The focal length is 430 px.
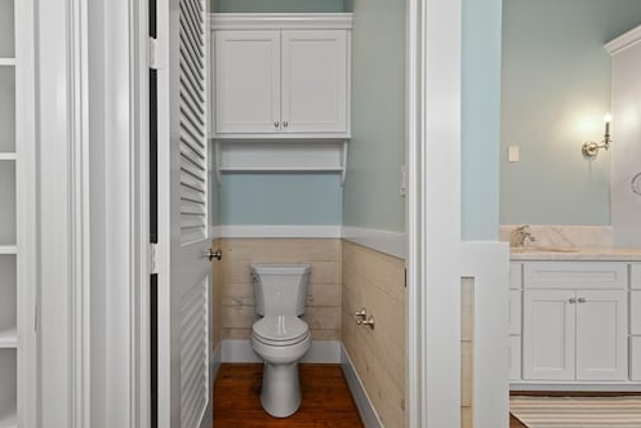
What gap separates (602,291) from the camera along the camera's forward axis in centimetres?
272

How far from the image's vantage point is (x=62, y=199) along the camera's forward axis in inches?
37.7

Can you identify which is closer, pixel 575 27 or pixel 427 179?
pixel 427 179

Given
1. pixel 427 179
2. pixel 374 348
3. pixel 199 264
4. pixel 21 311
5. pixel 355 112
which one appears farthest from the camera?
pixel 355 112

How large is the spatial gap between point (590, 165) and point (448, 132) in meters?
2.65

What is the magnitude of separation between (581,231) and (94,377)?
11.0 ft

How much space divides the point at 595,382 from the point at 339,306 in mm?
1587

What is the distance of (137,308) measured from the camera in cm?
108

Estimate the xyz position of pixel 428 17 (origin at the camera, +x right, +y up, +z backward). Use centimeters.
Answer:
(29, 53, -120)

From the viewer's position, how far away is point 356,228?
2.49 m

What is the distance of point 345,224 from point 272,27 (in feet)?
4.53

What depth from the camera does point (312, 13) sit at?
303 cm

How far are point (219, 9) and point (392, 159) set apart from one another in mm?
2095

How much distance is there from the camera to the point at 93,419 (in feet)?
3.29

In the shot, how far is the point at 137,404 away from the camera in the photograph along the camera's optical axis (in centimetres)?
108

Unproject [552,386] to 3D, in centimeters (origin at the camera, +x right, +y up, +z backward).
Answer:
(139, -104, -275)

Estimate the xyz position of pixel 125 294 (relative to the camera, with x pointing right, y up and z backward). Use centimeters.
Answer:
(-49, -20, -105)

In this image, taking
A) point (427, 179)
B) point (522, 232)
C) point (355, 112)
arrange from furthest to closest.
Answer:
point (522, 232) → point (355, 112) → point (427, 179)

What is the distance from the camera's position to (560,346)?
107 inches

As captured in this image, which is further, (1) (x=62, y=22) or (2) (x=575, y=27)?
(2) (x=575, y=27)

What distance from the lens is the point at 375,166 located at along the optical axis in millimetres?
2040

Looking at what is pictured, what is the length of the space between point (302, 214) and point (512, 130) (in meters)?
1.63
